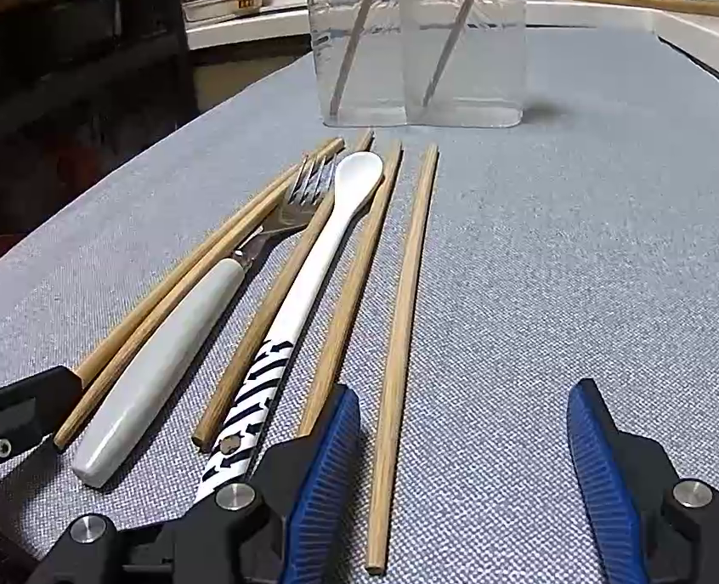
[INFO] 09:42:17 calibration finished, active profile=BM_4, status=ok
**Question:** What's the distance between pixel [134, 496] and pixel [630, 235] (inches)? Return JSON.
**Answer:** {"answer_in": 8}

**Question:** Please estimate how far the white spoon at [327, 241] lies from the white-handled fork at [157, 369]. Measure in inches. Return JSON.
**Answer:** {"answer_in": 3}

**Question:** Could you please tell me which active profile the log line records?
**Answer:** The active profile is BM_4.

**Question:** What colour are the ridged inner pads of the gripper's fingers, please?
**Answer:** The ridged pads are blue.

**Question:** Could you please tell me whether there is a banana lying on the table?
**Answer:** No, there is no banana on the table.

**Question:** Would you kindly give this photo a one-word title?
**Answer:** Utensils

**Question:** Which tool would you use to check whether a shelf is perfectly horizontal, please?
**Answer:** A spirit level

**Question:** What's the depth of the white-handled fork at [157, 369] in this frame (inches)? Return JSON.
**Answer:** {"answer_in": 6}

